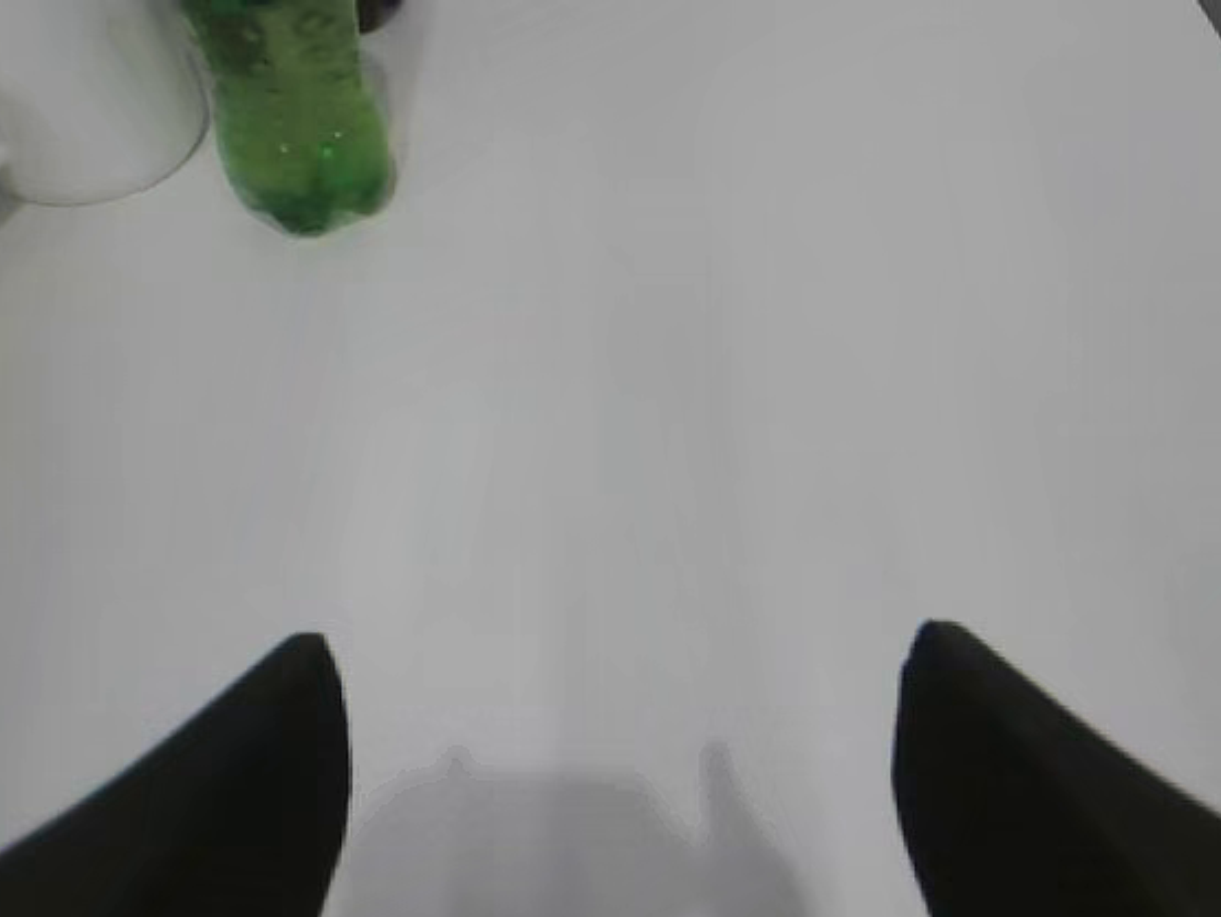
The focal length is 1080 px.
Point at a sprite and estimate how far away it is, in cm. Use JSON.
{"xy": [294, 113], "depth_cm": 33.1}
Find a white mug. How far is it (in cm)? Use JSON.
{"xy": [51, 100], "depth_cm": 35.0}
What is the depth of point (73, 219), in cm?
38.1
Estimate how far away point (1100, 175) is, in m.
0.390
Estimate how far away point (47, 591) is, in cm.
29.9
